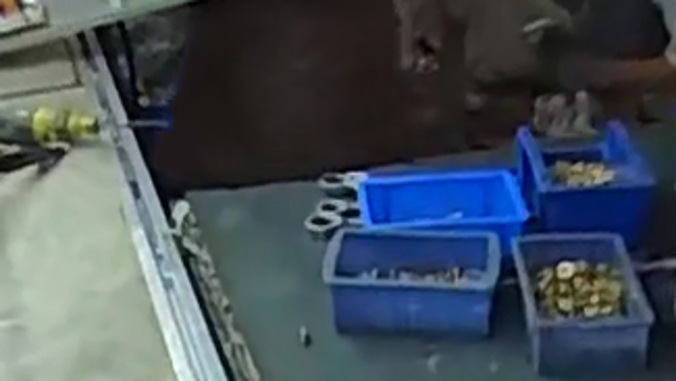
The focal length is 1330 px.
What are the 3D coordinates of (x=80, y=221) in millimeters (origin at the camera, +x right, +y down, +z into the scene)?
(-271, 33, 1380)

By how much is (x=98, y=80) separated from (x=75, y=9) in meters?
0.16

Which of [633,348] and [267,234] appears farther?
[267,234]

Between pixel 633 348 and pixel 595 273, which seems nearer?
pixel 633 348

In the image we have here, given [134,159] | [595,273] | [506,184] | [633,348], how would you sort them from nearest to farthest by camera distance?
[633,348], [595,273], [506,184], [134,159]

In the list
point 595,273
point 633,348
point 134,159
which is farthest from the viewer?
point 134,159

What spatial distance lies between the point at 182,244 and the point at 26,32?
64.3 cm

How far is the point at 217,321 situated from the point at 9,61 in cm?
75.5

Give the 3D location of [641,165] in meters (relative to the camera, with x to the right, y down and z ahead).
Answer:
(0.288, -0.024, 1.274)

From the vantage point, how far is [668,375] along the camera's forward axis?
1.02 m

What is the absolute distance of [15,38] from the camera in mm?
1806

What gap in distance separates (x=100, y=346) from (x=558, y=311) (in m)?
0.38

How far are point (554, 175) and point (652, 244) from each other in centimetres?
13.2

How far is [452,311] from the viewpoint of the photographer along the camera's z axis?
1.10m

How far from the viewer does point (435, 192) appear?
124.1 cm

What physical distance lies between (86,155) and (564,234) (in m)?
0.62

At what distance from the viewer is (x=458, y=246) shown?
1166 mm

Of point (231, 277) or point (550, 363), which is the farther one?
point (231, 277)

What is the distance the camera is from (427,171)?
130.7 cm

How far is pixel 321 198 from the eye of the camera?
4.327 feet

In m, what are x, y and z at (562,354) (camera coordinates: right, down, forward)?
(0.172, 0.126, 1.027)

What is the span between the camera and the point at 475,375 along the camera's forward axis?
1.06 meters

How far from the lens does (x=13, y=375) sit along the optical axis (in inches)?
43.99
